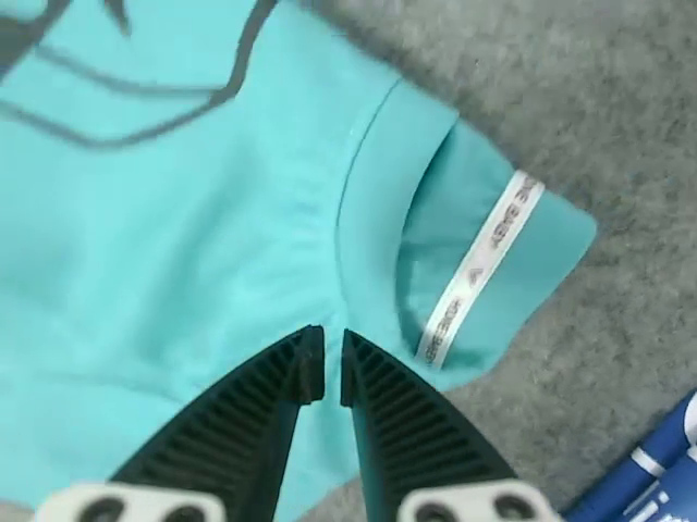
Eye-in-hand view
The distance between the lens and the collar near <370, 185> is 15.6 cm.
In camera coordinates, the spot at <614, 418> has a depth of 19.8 cm.
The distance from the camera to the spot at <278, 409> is 9.9 cm.
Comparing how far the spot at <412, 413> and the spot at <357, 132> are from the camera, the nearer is the spot at <412, 413>.
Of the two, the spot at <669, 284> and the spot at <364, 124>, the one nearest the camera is the spot at <364, 124>.
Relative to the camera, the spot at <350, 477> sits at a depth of 18.5 cm.
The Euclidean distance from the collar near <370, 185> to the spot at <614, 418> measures 13.8 cm.
